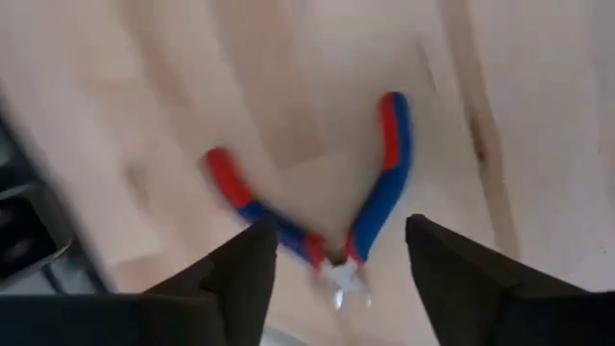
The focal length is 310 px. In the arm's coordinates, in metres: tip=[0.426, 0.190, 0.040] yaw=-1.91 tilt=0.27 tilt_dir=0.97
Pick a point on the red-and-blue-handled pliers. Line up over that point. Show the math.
Red-and-blue-handled pliers: pixel (368, 225)
Where the gripper would land: (357, 191)
Error right in the image: about 0.006 m
Error up in the image: about -0.016 m
Image right, in the arm's axes = (cos(yaw), sin(yaw)) = (cos(-1.91), sin(-1.91)) = (-0.333, -0.943)
Image up, in the arm's axes = (-sin(yaw), cos(yaw)) = (0.943, -0.333)
Move = error right * image right + error up * image up = 0.006 * (-0.333, -0.943) + (-0.016) * (0.943, -0.333) = (-0.017, 0.000) m
Goal = tip + move = (0.426, 0.190) + (-0.017, 0.000) = (0.409, 0.190) m
Distance to move = sqrt((-0.017)^2 + 0.000^2) = 0.017 m
Lined up before the move (within 0.02 m)? 0.017 < 0.02, so yes
